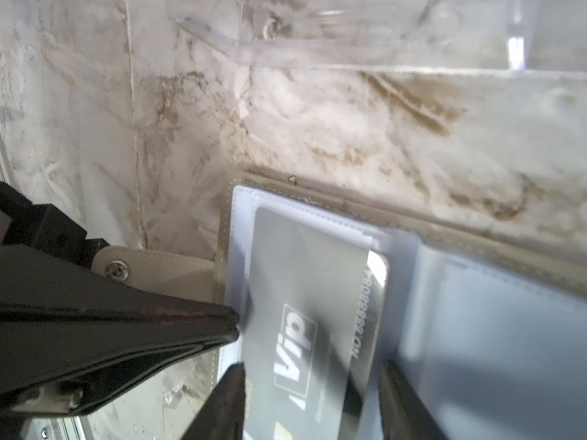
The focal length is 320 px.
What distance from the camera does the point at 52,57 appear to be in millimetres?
258

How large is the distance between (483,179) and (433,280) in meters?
0.03

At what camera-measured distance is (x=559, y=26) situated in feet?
0.21

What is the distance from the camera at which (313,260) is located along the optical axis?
0.11 meters

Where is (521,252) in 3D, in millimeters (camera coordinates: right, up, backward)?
(55, -7, -75)

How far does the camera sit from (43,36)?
0.27 metres

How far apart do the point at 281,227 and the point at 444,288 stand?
0.181 ft

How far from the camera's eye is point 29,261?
0.360ft

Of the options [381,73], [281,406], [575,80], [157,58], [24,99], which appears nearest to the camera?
[575,80]

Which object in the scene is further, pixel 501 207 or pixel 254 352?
pixel 254 352

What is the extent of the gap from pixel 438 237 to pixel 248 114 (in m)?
0.08

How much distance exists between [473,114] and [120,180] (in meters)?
0.20

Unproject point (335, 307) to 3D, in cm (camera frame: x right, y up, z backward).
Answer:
(1.4, -2.5, -10.3)

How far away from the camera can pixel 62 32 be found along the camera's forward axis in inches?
9.43

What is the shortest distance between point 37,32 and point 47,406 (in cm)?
29.0

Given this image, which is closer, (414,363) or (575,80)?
(575,80)

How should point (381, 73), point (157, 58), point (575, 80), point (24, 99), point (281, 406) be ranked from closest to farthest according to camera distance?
point (575, 80)
point (381, 73)
point (281, 406)
point (157, 58)
point (24, 99)

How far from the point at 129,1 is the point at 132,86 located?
43mm

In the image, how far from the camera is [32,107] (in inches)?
11.78

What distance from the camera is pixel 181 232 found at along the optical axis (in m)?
0.17

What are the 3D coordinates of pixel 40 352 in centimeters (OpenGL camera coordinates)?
(-7.3, -3.5, -10.0)

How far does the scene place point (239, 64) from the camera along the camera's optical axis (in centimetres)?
12.8

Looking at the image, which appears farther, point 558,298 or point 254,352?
point 254,352
